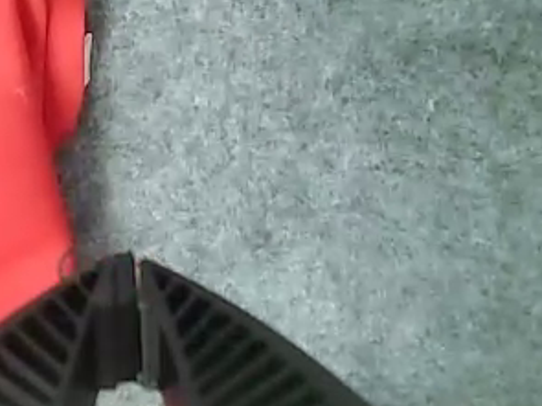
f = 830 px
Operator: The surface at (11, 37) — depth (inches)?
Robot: 7.7 in.
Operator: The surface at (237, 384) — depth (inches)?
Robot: 3.9 in.
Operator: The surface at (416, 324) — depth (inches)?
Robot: 10.2 in.
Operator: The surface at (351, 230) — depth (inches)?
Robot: 9.9 in.
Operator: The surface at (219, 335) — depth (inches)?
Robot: 4.3 in.
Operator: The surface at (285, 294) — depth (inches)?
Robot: 10.0 in.
